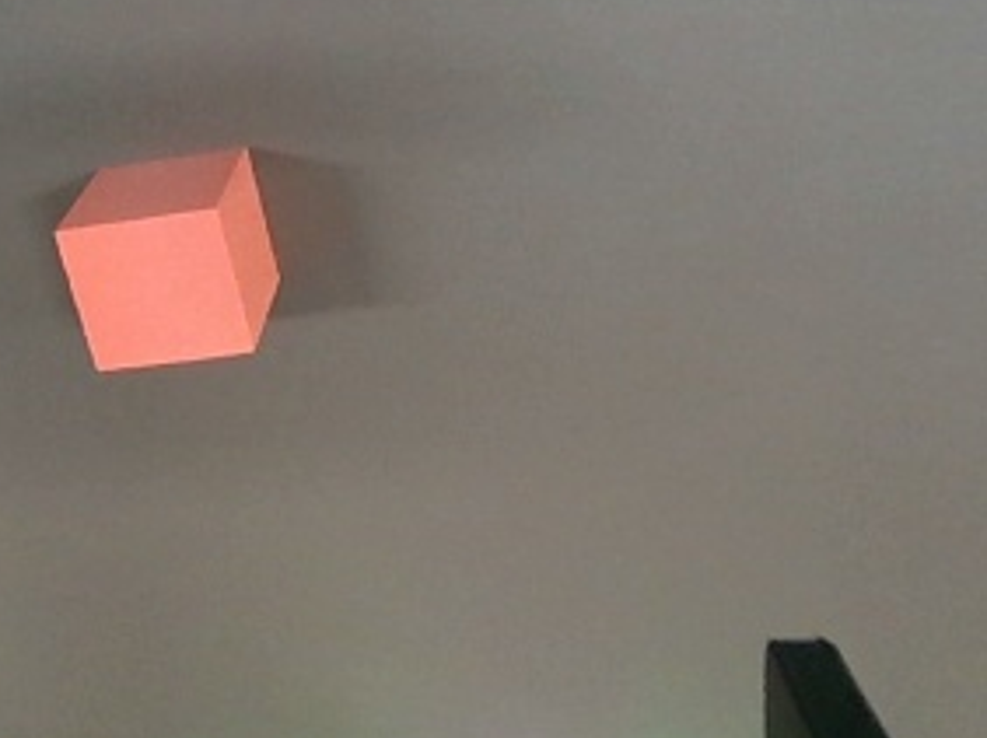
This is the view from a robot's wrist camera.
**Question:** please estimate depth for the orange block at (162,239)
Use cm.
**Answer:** About 49 centimetres

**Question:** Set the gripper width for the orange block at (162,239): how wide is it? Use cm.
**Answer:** About 8 centimetres

